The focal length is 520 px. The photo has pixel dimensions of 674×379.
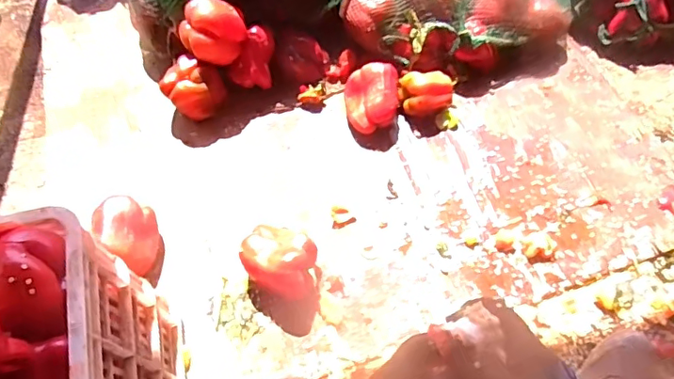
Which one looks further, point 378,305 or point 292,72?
point 292,72

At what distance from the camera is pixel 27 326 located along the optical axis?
466 millimetres

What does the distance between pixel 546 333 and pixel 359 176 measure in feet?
1.239

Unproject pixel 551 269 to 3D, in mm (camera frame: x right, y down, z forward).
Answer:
(323, 121, 791)

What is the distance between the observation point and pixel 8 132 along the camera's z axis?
1029 mm

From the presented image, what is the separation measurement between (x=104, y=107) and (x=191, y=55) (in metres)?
0.218

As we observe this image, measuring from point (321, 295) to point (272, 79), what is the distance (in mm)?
430

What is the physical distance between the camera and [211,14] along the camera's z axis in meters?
0.881

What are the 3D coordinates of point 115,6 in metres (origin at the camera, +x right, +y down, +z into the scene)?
(-0.504, -0.417, 1.191)

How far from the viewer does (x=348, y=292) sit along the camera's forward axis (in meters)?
0.788

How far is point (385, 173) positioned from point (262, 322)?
0.321 m

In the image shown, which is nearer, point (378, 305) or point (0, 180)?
point (378, 305)

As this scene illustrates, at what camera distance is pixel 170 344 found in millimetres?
723

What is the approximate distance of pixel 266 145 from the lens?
3.106 ft

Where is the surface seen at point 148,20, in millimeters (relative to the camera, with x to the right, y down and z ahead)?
(-351, -315, 974)

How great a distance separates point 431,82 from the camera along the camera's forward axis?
2.965 ft

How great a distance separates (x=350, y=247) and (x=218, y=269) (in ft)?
0.685

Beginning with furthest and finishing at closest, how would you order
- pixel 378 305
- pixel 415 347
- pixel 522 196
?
1. pixel 522 196
2. pixel 378 305
3. pixel 415 347

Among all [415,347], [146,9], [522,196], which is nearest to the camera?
[415,347]

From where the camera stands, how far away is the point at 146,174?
925 millimetres

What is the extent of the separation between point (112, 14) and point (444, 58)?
0.746 metres

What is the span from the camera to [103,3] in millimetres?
1199

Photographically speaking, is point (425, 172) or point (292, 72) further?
point (292, 72)
